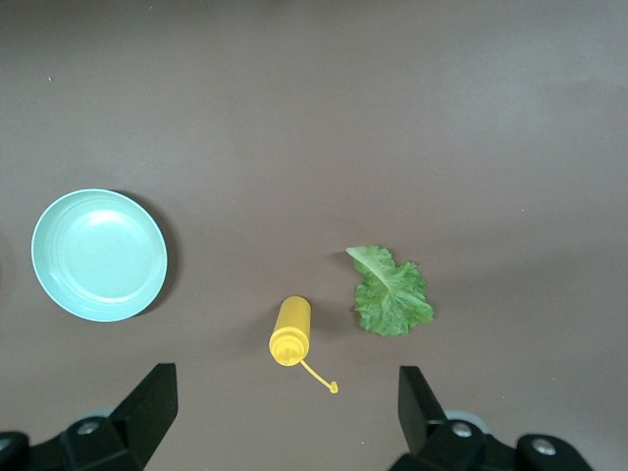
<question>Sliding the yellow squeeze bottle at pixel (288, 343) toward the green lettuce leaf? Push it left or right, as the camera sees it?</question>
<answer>Right.</answer>
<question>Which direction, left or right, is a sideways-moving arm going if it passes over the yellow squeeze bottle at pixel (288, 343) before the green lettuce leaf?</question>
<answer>Right.</answer>
